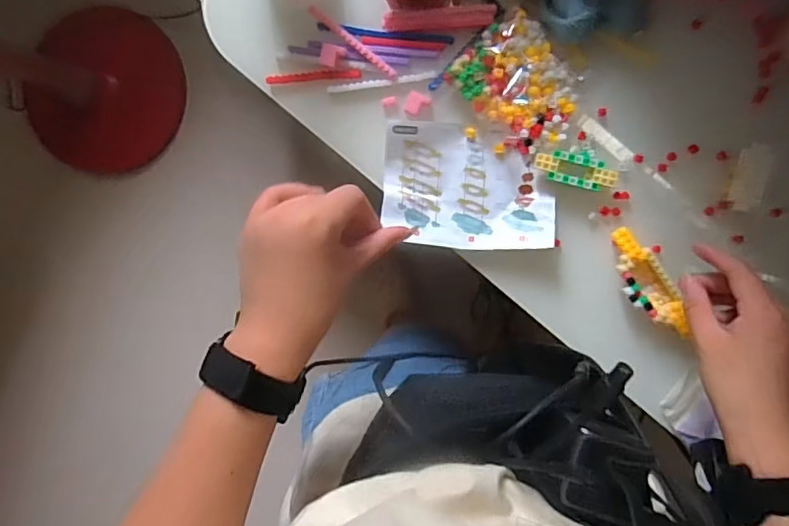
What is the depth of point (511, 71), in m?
0.481
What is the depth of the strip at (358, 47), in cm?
52.3
